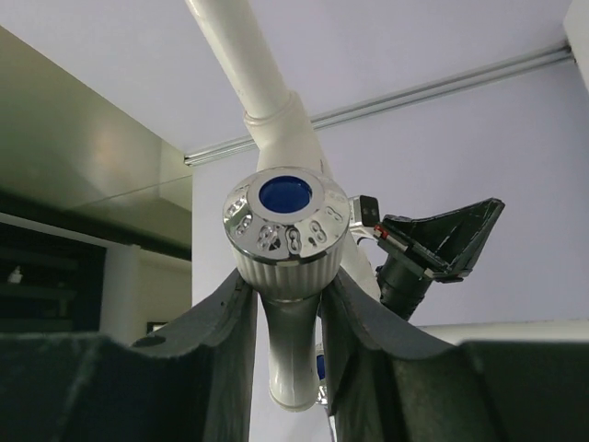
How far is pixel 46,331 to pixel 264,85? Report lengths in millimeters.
Looks like 1842 millimeters.

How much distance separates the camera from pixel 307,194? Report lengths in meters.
0.112 meters, roughly.

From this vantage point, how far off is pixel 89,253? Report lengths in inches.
I'd say 68.9 inches.

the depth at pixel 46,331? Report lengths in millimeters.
The camera is 1565 millimeters from pixel 46,331.

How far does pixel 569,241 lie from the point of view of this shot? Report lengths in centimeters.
Roughly 67.3 centimeters.

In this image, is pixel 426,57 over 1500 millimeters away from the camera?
nope

